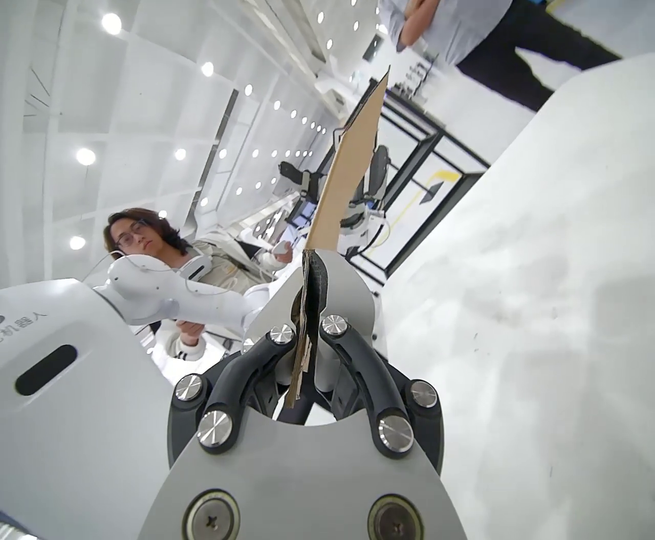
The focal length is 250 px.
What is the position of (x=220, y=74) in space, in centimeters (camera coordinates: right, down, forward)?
(-133.8, -264.9, 334.4)

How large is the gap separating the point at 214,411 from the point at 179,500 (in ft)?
0.06

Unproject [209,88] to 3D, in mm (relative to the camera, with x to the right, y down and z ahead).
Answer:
(-1484, -2437, 3333)

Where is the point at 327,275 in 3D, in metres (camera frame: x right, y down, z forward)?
(0.004, 0.005, 0.105)

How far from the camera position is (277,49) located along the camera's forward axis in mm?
3844

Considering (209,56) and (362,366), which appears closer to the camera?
(362,366)

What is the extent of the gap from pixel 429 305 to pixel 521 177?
0.28 meters

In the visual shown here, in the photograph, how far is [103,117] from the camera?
2487 millimetres

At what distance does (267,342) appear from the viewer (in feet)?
0.27

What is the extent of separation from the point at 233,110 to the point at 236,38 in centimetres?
96.5

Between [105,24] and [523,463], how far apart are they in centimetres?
362.9

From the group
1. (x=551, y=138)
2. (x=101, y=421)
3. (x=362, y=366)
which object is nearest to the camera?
(x=362, y=366)

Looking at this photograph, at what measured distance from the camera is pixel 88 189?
274.8 centimetres

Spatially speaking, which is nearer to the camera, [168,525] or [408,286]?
[168,525]

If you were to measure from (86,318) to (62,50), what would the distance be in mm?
3099

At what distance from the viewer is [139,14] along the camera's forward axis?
218.5 centimetres

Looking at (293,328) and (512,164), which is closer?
(293,328)

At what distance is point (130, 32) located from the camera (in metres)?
2.22

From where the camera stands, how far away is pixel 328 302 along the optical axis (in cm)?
9.8

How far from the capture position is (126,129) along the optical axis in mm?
2762

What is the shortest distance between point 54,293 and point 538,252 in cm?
63.2

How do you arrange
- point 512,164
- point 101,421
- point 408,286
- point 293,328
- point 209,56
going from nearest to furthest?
point 293,328, point 101,421, point 512,164, point 408,286, point 209,56

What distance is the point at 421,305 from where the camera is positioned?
482 mm
